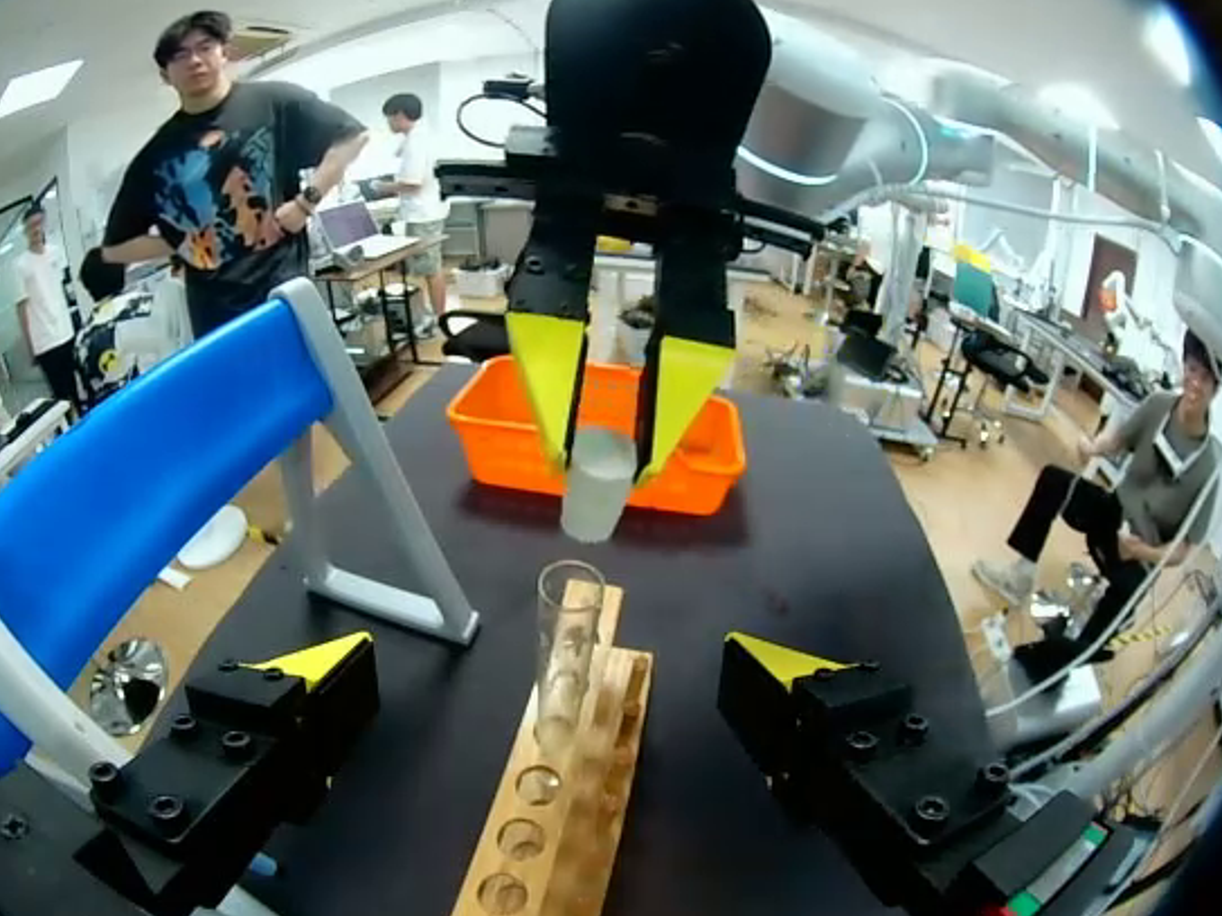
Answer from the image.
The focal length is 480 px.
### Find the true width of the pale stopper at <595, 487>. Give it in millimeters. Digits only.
17

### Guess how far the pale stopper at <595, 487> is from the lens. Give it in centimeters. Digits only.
11.7

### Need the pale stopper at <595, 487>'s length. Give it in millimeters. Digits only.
31

